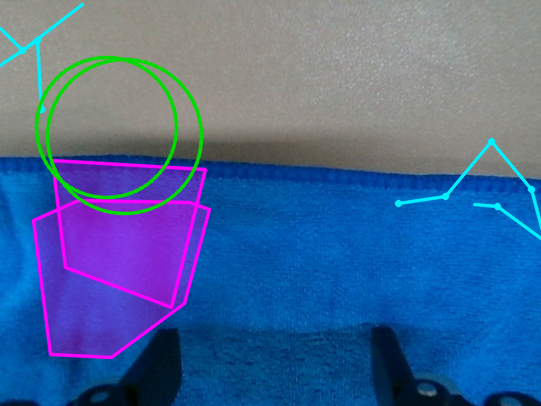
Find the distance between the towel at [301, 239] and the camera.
149 mm
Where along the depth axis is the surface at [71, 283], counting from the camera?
156 mm
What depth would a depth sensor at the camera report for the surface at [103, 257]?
152 mm
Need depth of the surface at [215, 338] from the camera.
156 mm
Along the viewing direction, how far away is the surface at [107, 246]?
151 mm
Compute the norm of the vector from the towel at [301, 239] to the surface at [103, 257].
69 mm
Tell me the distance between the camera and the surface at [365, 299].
152 mm
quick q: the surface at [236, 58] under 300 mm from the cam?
yes
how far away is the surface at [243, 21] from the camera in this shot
138 mm
